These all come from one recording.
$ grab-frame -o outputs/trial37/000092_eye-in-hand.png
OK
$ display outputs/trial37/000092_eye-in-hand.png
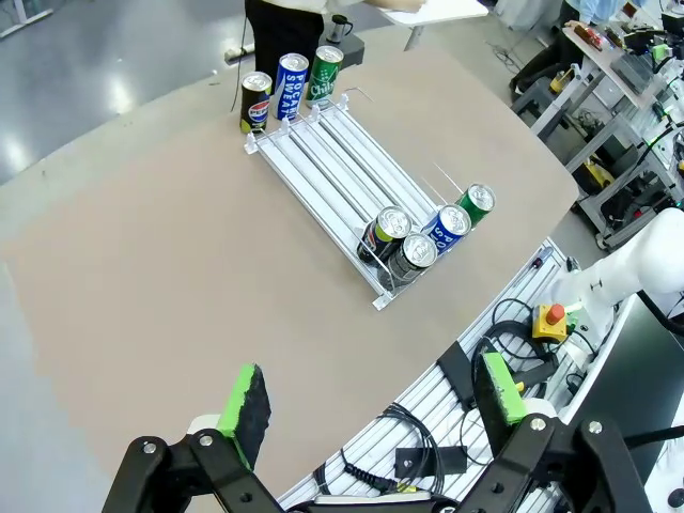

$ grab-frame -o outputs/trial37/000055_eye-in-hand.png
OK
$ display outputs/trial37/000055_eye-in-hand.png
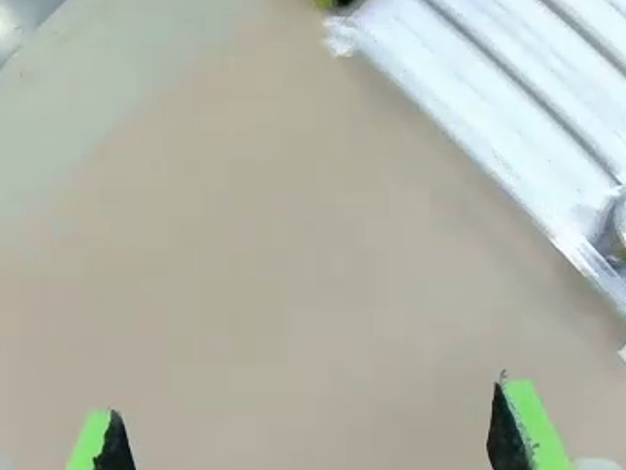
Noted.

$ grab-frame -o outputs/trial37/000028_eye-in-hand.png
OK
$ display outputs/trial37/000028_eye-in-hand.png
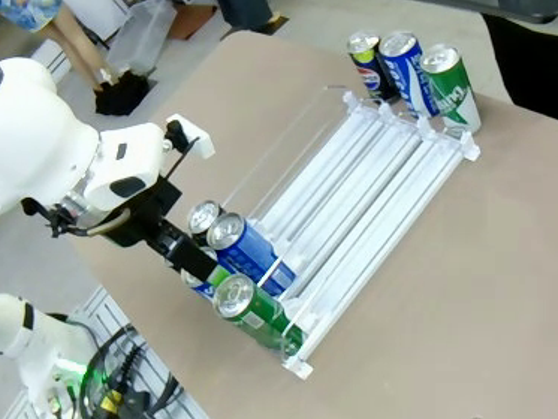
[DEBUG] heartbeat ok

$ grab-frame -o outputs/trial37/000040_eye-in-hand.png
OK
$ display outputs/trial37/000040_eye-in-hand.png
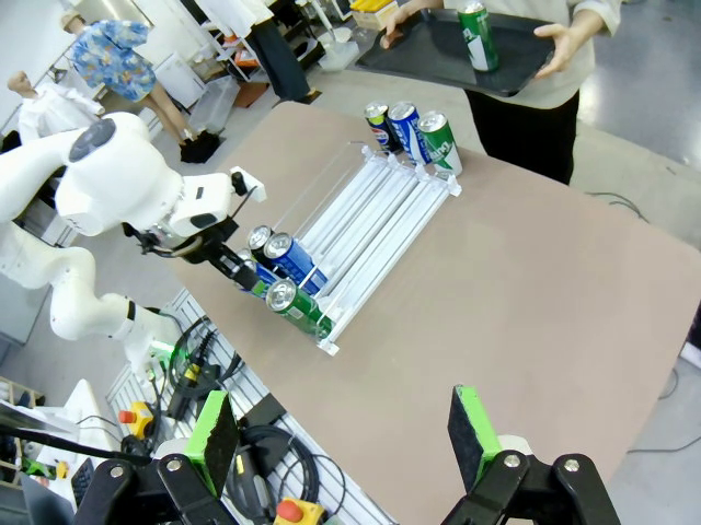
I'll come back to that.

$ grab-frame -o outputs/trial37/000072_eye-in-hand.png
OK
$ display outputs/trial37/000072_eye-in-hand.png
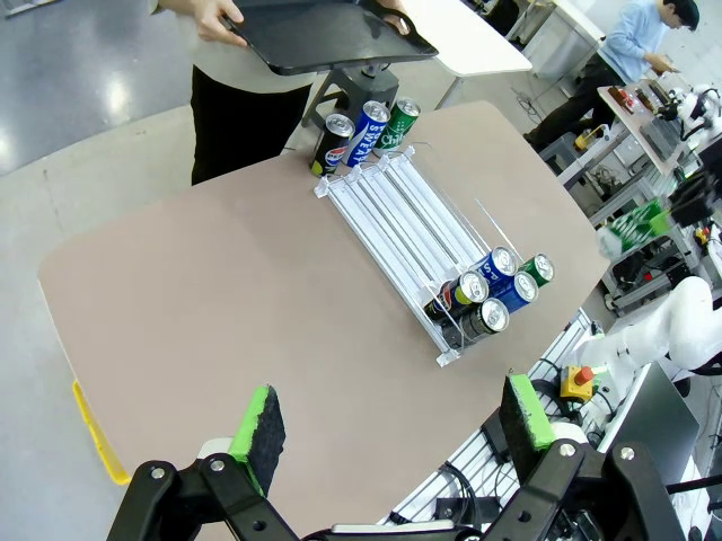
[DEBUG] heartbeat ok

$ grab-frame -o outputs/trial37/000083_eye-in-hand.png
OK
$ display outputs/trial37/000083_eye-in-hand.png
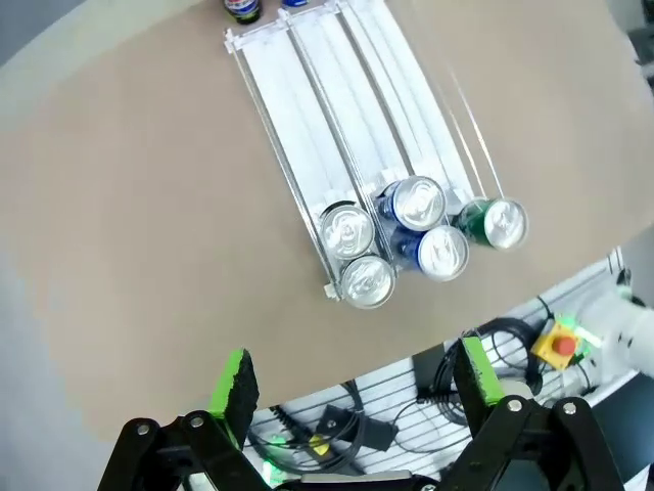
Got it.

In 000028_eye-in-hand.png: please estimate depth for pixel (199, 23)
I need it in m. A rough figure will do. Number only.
3.35
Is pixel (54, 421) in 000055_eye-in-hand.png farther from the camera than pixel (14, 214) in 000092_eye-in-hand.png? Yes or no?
No
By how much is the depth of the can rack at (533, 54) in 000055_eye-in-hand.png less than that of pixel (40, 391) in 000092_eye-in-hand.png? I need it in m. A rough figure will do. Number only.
0.52
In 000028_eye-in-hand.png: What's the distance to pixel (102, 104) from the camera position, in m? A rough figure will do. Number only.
3.25
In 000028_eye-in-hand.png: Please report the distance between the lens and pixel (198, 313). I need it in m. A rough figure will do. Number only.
0.79
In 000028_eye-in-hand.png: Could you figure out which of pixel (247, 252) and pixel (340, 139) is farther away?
pixel (340, 139)
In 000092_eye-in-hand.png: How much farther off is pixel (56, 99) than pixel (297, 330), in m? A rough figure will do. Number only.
1.02
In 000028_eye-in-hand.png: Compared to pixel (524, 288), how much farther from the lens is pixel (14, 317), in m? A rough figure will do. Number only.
0.36
